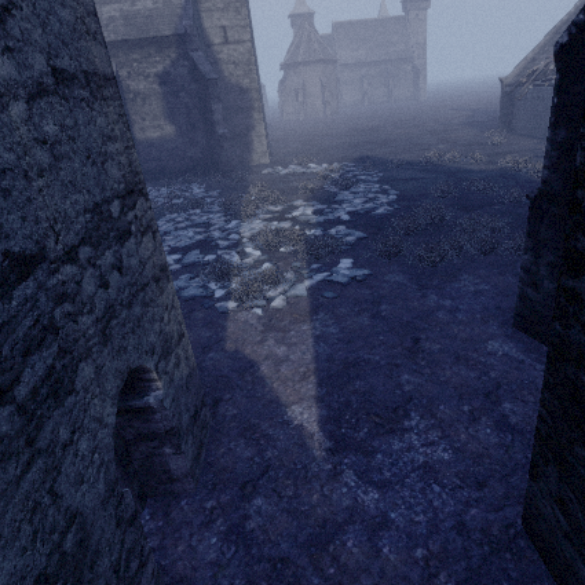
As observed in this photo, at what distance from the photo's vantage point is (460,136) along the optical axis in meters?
29.2

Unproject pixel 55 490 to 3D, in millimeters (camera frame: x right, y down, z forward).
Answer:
(-1308, 1110, 2524)

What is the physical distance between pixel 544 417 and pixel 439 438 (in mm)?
1959

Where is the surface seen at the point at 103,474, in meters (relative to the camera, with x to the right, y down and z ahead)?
(-1.27, 1.24, 3.06)

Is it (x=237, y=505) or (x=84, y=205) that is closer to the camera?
(x=84, y=205)

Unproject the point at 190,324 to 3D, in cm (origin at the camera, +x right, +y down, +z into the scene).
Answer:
(-197, 64, 882)

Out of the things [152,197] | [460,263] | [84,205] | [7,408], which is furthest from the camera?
[152,197]

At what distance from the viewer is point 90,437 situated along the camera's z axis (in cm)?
295

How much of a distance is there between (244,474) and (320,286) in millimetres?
5210

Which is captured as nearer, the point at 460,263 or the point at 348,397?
the point at 348,397

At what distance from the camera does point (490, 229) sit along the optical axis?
37.0ft

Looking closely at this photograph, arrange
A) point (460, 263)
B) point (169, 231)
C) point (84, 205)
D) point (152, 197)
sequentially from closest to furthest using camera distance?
point (84, 205)
point (460, 263)
point (169, 231)
point (152, 197)

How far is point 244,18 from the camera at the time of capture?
2465 centimetres

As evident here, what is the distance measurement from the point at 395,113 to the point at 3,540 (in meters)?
59.8

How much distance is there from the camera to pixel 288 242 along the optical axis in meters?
12.2

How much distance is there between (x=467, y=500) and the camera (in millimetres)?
4308

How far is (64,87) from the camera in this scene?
10.7ft

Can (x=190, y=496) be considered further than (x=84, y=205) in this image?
Yes

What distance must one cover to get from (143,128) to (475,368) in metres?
23.4

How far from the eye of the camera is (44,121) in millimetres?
2962

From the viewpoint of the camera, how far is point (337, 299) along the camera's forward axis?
897 centimetres

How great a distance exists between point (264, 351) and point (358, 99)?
78.2 meters

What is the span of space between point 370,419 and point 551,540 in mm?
2479
